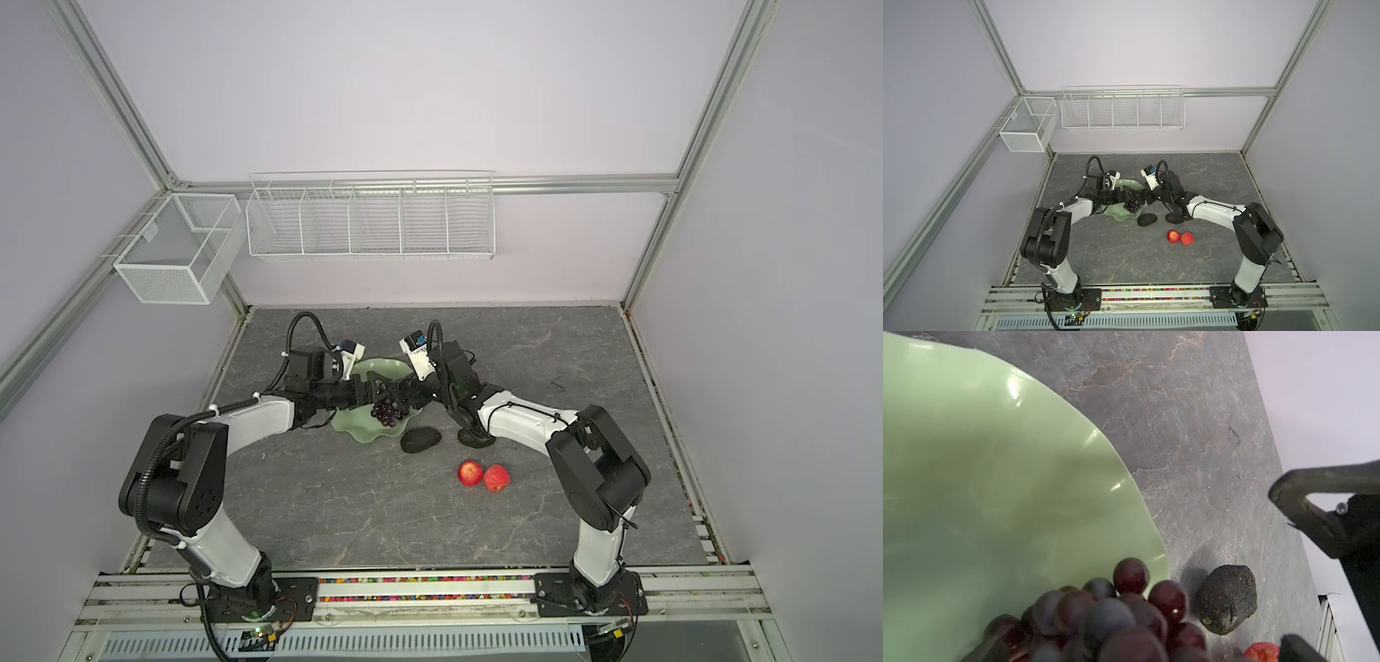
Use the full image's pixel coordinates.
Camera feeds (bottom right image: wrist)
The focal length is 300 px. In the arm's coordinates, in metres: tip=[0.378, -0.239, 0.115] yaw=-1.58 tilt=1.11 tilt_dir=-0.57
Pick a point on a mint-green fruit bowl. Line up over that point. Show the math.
Mint-green fruit bowl: at (891, 500)
Spot straight below the gripper: (1021, 647)
Offset right in the picture ~ -0.061 m
Offset up in the picture ~ 0.054 m
Picture right, in the arm's axes = (cos(yaw), sin(yaw)) = (cos(-1.58), sin(-1.58)) = (-0.009, -1.000)
Picture up, in the arm's axes = (-sin(yaw), cos(yaw)) = (1.000, -0.009)
Move = offset right * picture right + offset up * picture up = -0.061 * (-0.009, -1.000) + 0.054 * (1.000, -0.009) = (0.055, 0.061) m
New position = tip + move = (0.378, -0.239) + (0.055, 0.061) = (0.433, -0.178) m
Distance to move = sqrt(0.055**2 + 0.061**2) = 0.082 m
Lined up to begin with (within 0.02 m)? 0.082 >= 0.02, so no
